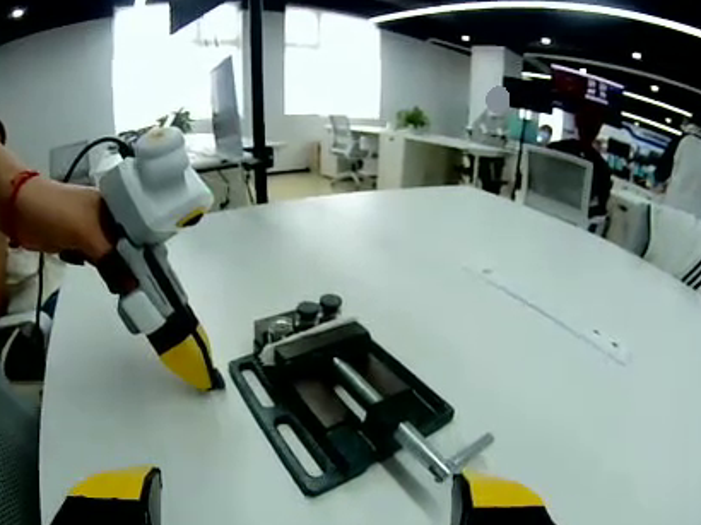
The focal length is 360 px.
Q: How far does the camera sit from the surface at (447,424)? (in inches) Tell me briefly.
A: About 10.6 in.
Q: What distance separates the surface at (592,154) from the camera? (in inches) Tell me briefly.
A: Estimated at 70.2 in.
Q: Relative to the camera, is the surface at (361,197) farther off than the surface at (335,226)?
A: yes
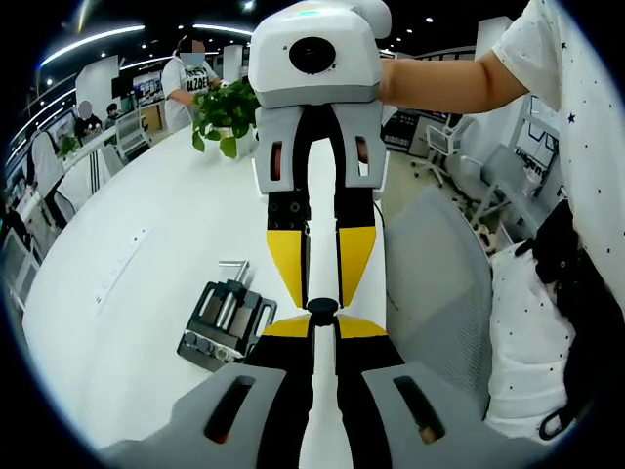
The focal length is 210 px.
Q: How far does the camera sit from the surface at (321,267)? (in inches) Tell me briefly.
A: About 15.4 in.
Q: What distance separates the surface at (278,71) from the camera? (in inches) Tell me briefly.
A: Estimated at 3.3 in.
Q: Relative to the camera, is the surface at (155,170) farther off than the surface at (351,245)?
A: yes
